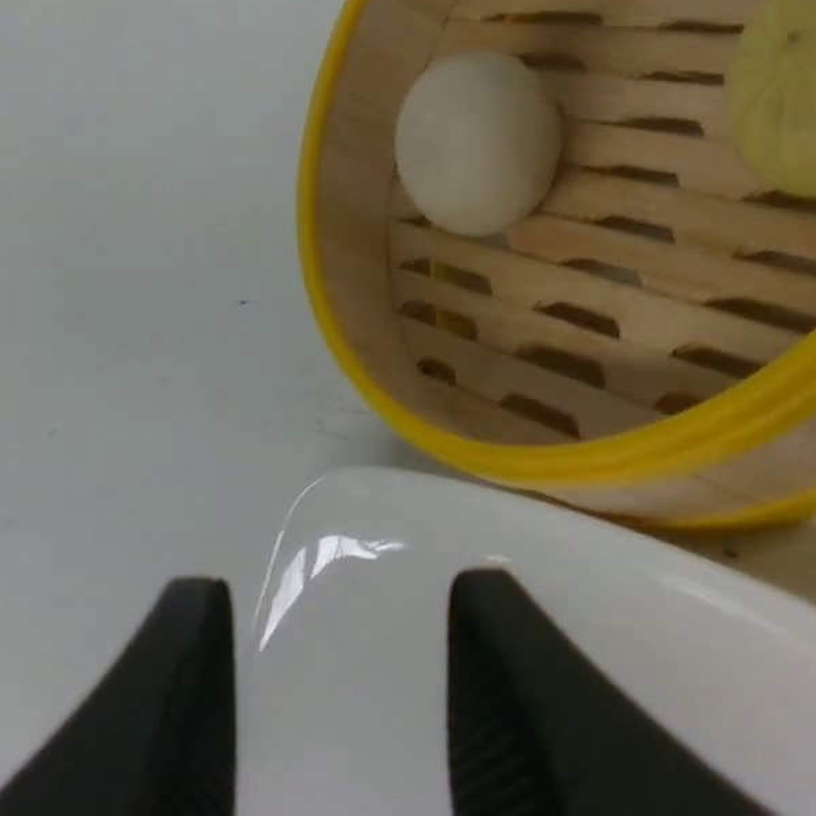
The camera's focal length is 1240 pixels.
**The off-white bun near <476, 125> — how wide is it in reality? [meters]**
~0.047 m

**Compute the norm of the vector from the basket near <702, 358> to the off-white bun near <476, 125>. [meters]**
~0.092 m

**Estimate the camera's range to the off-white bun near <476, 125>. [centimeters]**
~35.1 cm

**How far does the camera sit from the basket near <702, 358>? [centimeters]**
~31.2 cm

